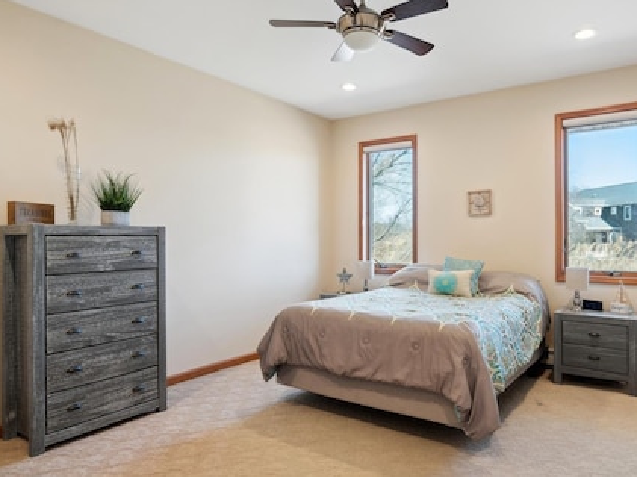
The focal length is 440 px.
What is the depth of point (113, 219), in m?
3.061
